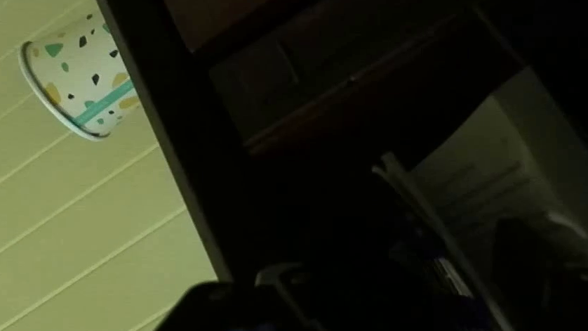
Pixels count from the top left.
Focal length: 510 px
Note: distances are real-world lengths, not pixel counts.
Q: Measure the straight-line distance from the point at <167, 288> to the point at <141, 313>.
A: About 1.3 inches apart.
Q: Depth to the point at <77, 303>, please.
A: Roughly 20.4 inches from the viewpoint.
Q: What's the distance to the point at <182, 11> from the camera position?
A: It's 8.4 inches away.
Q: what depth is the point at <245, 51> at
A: The camera is 8.0 inches from the point at <245, 51>.
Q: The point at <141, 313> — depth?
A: Roughly 19.3 inches.
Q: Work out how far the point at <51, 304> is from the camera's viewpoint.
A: I'd say 20.8 inches.
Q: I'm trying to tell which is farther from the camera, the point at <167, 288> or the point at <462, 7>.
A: Probably the point at <167, 288>.
